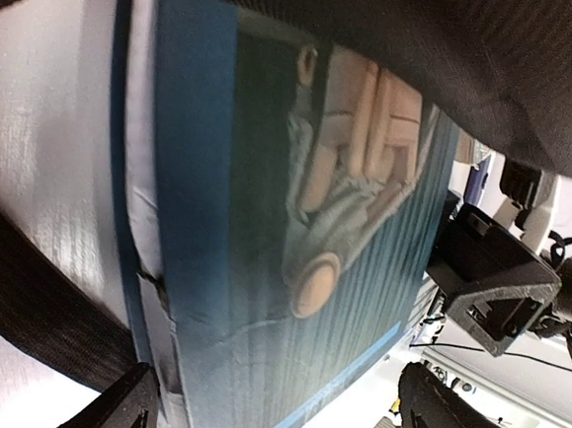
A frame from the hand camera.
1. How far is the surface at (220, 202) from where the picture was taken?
7.0 cm
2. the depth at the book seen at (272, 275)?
9.1 cm
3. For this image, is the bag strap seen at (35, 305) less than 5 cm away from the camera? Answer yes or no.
No
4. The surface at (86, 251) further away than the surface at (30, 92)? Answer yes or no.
Yes
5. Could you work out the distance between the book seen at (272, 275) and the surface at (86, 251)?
5.5 cm
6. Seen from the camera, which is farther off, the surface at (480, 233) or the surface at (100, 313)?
The surface at (480, 233)
